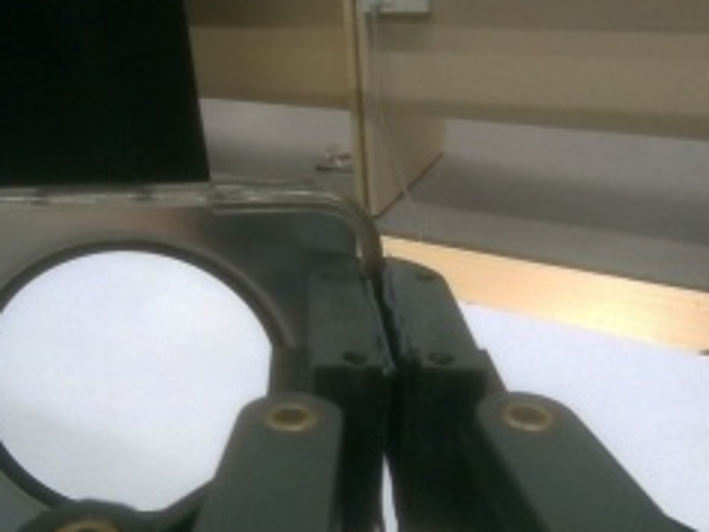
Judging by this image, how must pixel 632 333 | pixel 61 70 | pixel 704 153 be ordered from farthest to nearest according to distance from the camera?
1. pixel 704 153
2. pixel 61 70
3. pixel 632 333

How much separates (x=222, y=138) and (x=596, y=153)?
55.16 inches

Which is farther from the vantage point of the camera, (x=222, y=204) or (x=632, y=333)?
(x=632, y=333)

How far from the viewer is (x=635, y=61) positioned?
145.1cm

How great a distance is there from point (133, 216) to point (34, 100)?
4.612 ft

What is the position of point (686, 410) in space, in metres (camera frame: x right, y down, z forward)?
(0.162, 0.071, 0.329)

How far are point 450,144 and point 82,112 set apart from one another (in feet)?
4.452

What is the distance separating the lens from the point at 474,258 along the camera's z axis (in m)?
0.508

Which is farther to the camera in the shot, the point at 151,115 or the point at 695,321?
the point at 151,115

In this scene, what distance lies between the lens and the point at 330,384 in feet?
0.256

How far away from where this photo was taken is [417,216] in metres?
1.938

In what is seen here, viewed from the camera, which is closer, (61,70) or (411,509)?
(411,509)

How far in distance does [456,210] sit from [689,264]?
2.062 ft

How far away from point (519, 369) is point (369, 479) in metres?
0.297

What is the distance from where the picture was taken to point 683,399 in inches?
13.21

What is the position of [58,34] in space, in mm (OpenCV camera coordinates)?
(-631, -494, 1341)

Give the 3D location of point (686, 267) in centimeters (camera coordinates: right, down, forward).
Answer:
(80.9, 0.4, 164.5)

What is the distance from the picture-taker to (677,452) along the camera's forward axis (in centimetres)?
30.6

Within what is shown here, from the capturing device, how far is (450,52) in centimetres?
160.3

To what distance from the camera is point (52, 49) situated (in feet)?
4.402

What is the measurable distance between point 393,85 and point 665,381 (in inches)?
57.82

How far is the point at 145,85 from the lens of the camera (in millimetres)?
1402

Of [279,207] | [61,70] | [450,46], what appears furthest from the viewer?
[450,46]
